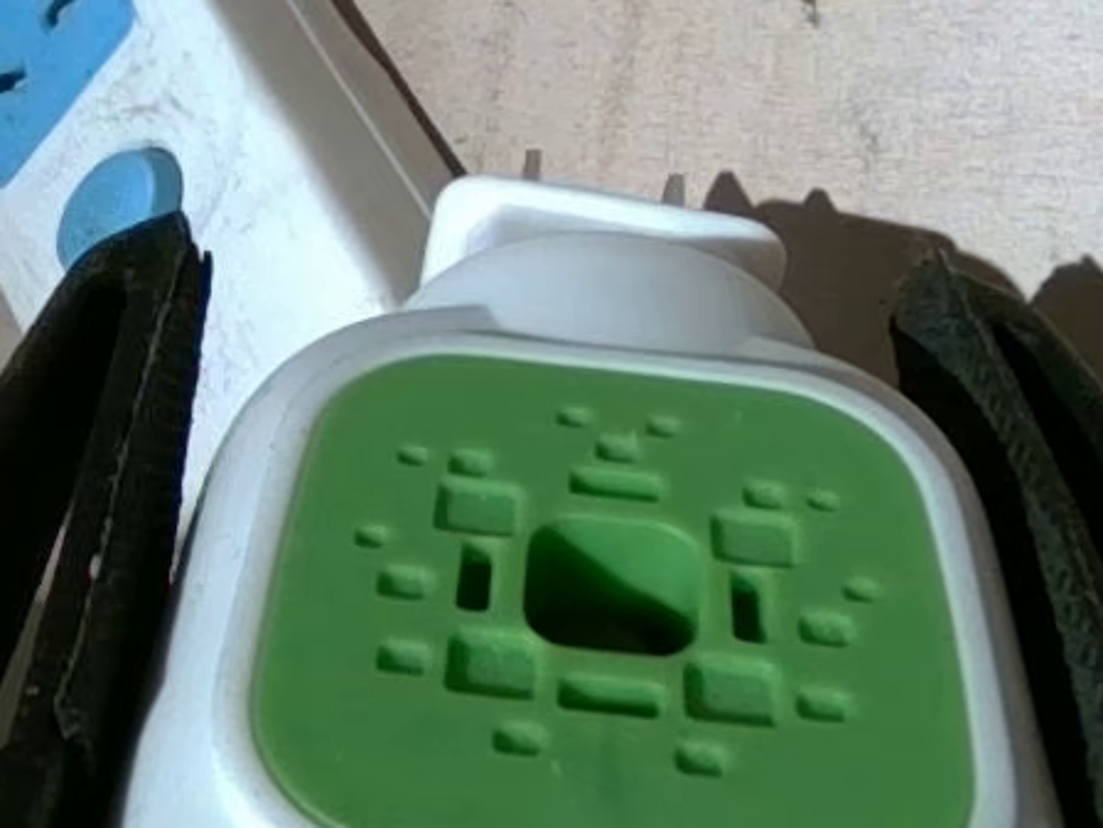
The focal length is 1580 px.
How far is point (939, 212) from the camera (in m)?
0.162
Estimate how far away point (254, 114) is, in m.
0.175
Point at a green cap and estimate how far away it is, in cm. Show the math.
Position in the image: (605, 630)
Endpoints: (270, 595), (959, 661)
Apparent size = √((959 − 270)² + (661 − 595)²) = 692 px
Physical size ≈ 3.5 cm
Distance from the camera = focal length × physical size / apparent size = 1580 × 3.5 / 692 = 8.0 cm
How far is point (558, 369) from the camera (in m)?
0.091
